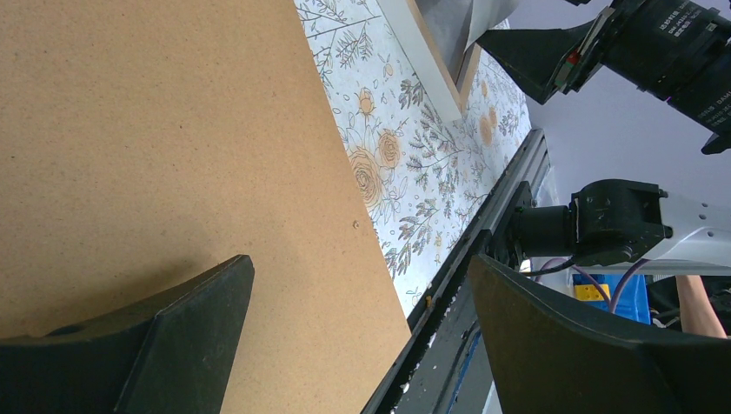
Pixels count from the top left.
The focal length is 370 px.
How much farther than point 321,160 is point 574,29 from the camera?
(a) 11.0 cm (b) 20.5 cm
a
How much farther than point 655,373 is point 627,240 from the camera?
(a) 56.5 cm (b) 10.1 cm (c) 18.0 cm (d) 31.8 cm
d
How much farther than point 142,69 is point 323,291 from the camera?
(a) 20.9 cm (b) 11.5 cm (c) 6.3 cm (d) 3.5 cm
c
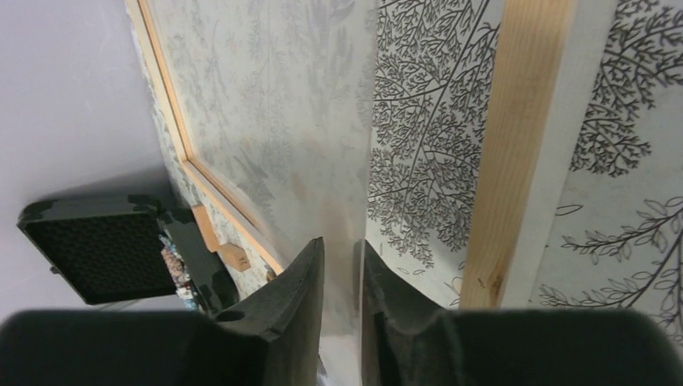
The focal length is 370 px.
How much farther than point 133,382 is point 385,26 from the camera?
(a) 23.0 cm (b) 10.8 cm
b
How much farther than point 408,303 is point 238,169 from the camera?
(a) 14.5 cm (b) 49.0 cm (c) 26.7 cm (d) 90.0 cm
c
